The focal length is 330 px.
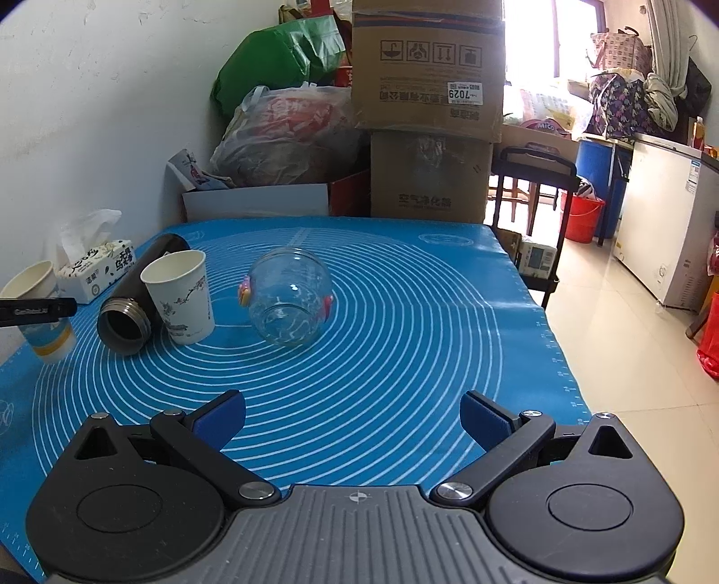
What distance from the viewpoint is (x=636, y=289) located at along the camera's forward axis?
1.38 meters

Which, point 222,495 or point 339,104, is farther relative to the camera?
point 339,104

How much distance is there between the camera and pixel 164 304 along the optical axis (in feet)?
0.92

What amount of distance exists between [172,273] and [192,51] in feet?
2.38

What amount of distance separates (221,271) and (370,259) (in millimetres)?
216

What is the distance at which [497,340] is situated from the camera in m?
0.31

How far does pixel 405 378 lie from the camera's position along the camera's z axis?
0.27 m

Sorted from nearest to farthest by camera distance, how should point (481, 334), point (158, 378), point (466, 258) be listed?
point (158, 378), point (481, 334), point (466, 258)

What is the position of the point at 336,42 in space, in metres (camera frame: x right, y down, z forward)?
(-0.070, -0.830, 0.765)

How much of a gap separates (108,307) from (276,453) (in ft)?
0.72

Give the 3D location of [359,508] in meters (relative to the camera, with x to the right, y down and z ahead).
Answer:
(0.000, 0.034, 0.053)

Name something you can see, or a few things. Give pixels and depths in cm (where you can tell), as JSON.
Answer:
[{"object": "black flask", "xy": [132, 298], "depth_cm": 27.9}, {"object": "blue mat", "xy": [404, 341], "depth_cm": 31.4}, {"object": "glass jar", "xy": [287, 298]}]

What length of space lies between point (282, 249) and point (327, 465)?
0.625ft

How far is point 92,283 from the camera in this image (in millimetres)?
388

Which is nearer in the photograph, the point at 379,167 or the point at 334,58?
the point at 379,167

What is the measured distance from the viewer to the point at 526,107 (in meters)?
0.60

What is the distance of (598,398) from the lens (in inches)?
32.17

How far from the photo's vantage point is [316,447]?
218mm
